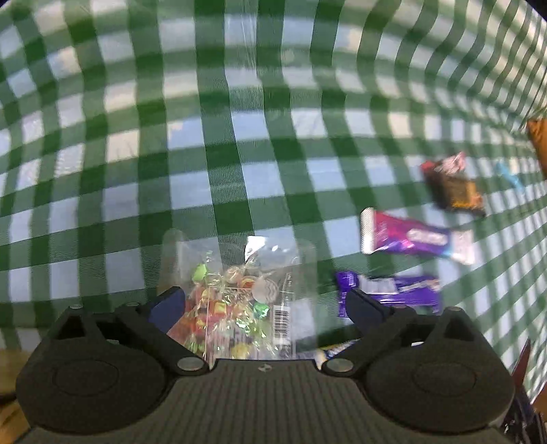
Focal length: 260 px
dark brown bar pixel ... (454,191)
purple bar in frame ... Yes
